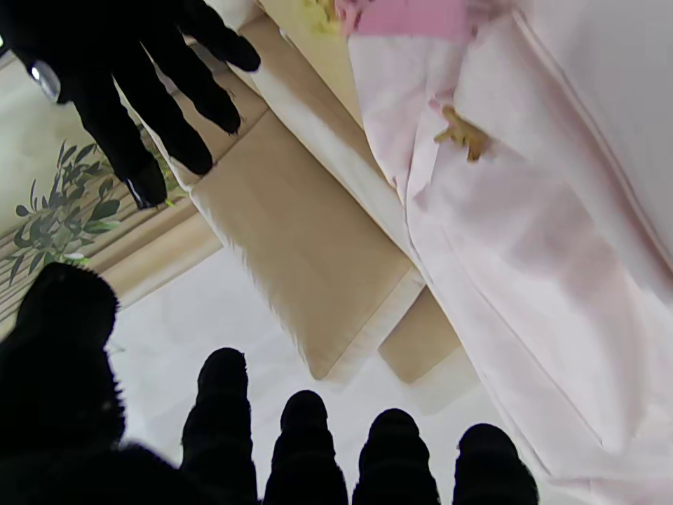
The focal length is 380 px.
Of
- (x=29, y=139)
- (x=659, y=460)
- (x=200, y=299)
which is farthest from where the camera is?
(x=29, y=139)

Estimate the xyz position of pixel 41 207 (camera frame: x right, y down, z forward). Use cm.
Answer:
(-53.7, -8.1, 66.5)

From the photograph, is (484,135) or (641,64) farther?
(484,135)

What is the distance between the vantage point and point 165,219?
2.086ft

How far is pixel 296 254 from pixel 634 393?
44.0 centimetres

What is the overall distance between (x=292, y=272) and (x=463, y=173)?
36.5 centimetres

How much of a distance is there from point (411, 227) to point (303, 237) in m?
0.303

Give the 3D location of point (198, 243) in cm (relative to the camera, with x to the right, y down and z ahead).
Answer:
(-22.8, -1.5, 61.7)

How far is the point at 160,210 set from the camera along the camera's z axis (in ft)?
2.103

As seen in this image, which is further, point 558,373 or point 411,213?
point 411,213

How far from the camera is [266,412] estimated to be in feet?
1.729

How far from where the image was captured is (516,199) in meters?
0.238

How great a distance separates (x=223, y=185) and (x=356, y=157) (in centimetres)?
22.7

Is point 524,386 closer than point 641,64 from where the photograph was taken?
No

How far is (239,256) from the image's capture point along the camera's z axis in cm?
60.2

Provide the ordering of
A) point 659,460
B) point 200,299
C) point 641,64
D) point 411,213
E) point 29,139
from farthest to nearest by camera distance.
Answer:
point 29,139
point 200,299
point 411,213
point 659,460
point 641,64

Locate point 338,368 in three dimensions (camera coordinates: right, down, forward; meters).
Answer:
(0.003, 0.162, 0.531)

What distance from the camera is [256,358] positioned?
1.809 feet

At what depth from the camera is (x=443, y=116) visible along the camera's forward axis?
249 mm

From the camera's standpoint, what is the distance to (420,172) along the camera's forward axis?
286 mm

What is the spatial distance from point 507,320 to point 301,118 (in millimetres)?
527

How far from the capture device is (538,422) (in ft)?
0.869

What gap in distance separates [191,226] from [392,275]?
1.109 ft
